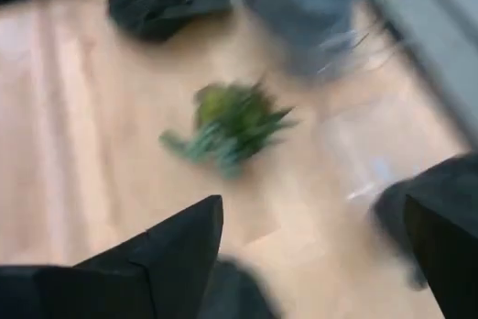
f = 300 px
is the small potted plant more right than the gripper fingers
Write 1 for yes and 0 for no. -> 0
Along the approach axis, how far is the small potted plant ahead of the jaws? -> The small potted plant: 23.6 cm.
